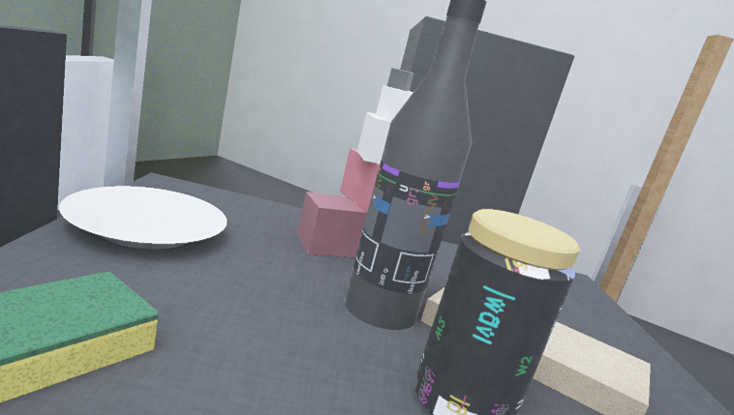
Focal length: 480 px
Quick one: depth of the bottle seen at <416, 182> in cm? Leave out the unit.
41.7
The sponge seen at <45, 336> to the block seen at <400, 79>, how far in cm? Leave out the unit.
42.7
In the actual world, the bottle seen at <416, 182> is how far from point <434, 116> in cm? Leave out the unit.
5.7
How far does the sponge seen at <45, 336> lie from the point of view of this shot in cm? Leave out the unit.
28.7
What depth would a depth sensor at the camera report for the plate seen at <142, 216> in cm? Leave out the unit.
55.9
